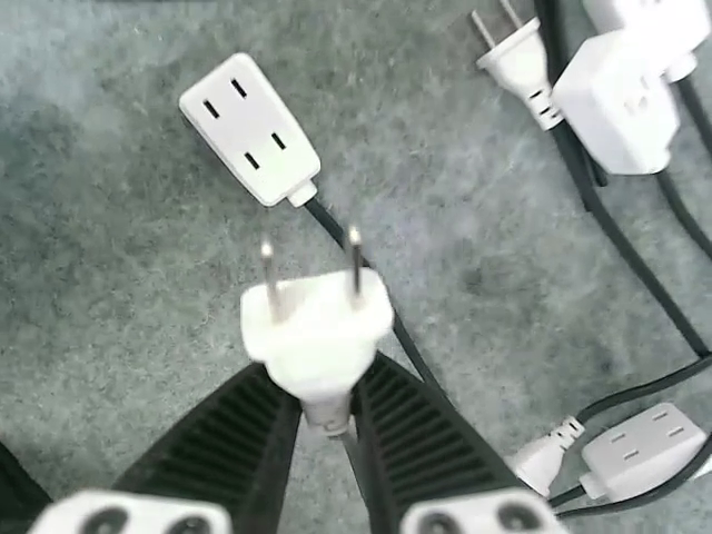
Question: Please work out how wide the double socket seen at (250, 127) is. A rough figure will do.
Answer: 3 cm

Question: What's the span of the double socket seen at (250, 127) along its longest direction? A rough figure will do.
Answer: 5 cm

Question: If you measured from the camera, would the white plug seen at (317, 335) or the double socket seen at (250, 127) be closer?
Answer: the white plug

